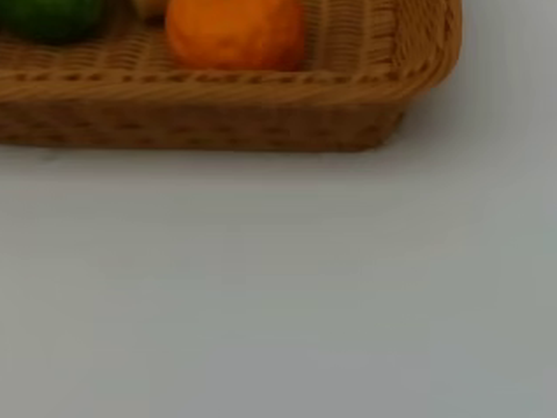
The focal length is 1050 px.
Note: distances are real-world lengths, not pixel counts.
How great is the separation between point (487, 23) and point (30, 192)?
0.277 meters

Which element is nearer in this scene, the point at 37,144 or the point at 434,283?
the point at 434,283

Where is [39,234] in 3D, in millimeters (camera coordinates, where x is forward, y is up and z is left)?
(519, -12, 116)

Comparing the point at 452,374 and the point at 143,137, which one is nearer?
the point at 452,374

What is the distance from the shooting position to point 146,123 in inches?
20.72

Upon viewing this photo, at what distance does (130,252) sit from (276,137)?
0.304 feet

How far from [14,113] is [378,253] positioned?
0.191 metres

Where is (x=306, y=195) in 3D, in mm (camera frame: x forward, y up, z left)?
(525, 7, -14)

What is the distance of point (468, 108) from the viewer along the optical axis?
0.564 m

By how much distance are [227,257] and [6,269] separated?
0.342 ft

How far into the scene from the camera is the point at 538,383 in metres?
0.435

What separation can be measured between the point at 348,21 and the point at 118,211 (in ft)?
0.594

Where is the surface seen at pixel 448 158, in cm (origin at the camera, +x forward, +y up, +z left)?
(53.7, 2.6, -8.7)

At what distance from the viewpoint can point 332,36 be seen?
60.0 cm

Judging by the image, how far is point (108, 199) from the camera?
1.750ft

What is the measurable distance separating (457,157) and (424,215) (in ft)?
0.149

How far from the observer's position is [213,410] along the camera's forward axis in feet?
1.437

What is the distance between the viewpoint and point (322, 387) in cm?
44.2

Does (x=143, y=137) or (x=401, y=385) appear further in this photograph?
(x=143, y=137)

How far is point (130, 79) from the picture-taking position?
498 mm

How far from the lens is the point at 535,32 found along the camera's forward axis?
0.607 m
